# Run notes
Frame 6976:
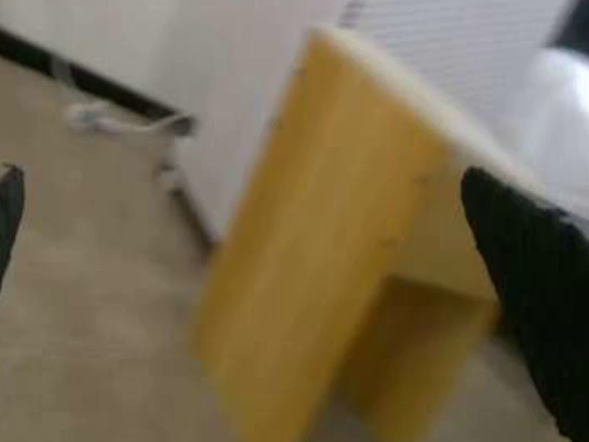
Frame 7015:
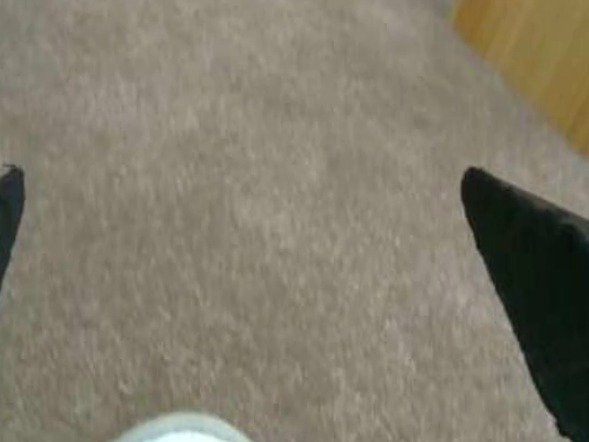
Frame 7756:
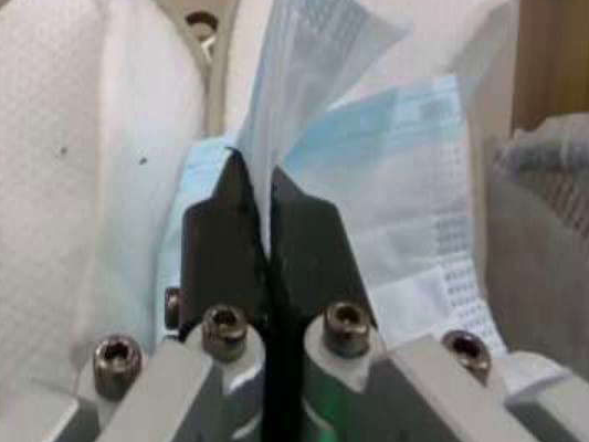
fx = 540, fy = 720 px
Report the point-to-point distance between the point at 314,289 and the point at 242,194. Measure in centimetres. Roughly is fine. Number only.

3

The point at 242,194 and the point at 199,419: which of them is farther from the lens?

point at 242,194

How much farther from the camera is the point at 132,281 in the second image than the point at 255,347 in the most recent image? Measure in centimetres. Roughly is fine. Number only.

21

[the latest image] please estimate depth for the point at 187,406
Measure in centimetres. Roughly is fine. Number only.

8

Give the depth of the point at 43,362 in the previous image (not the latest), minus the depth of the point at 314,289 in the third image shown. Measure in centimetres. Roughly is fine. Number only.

15

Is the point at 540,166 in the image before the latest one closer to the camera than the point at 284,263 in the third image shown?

no

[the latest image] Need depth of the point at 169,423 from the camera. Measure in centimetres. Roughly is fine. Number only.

7

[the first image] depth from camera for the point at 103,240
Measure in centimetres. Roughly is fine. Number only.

86

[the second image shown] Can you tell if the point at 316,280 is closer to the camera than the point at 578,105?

yes

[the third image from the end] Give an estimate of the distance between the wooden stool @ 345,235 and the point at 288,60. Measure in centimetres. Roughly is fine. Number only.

36

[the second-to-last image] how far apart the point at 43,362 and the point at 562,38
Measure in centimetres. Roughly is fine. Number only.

59

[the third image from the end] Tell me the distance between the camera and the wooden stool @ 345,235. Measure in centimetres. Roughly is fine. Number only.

64

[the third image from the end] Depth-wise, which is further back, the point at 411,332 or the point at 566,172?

point at 566,172

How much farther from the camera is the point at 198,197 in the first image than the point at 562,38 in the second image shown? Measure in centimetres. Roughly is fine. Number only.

44

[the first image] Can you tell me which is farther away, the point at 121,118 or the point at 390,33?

point at 121,118

